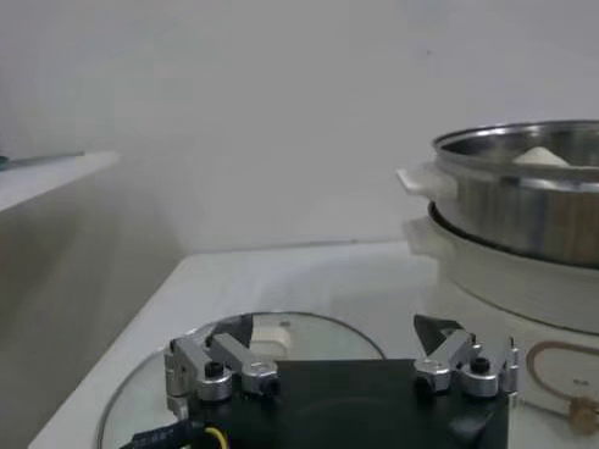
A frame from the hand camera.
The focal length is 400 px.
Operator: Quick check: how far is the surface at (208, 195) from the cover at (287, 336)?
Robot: Just about 42.0 cm.
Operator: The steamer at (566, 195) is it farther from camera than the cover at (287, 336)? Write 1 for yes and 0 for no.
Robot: 0
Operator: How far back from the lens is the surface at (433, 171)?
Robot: Depth: 38.1 cm.
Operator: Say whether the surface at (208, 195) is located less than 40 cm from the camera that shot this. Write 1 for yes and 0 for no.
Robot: 0
